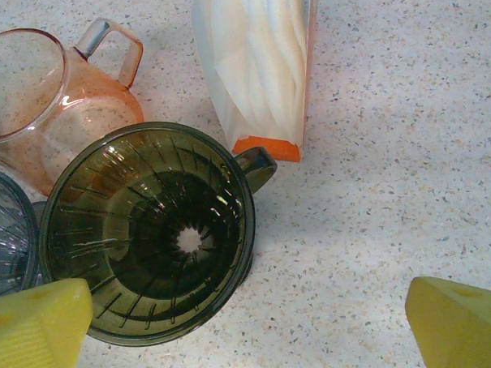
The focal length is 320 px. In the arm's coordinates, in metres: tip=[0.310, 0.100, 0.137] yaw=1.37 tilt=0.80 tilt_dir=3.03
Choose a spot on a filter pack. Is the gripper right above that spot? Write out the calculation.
Filter pack: at (258, 60)
Where the gripper would land: (265, 290)
Offset right in the picture ≈ 0.004 m
Offset up in the picture ≈ 0.123 m
Picture right, in the arm's axes = (cos(yaw), sin(yaw)) = (cos(1.37), sin(1.37)) = (0.199, 0.980)
Picture up, in the arm's axes = (-sin(yaw), cos(yaw)) = (-0.980, 0.199)
Move = offset right × picture right + offset up × picture up = 0.004 × (0.199, 0.980) + 0.123 × (-0.980, 0.199) = (-0.120, 0.028) m
Goal = tip + move = (0.310, 0.100) + (-0.120, 0.028) = (0.190, 0.128) m
Length of the move = √((-0.120)² + 0.028²) = 0.123 m
Lined up (within 0.02 m)? 0.123 ≥ 0.02, so no
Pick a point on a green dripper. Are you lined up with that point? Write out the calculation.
Green dripper: at (157, 230)
Where the gripper would land: (265, 290)
Offset right in the picture ≈ -0.070 m
Offset up in the picture ≈ 0.038 m
Picture right, in the arm's axes = (cos(yaw), sin(yaw)) = (cos(1.37), sin(1.37)) = (0.199, 0.980)
Picture up, in the arm's axes = (-sin(yaw), cos(yaw)) = (-0.980, 0.199)
Move = offset right × picture right + offset up × picture up = -0.070 × (0.199, 0.980) + 0.038 × (-0.980, 0.199) = (-0.051, -0.061) m
Goal = tip + move = (0.310, 0.100) + (-0.051, -0.061) = (0.259, 0.039) m
Length of the move = √((-0.051)² + (-0.061)²) = 0.080 m
Lined up (within 0.02 m)? 0.080 ≥ 0.02, so no
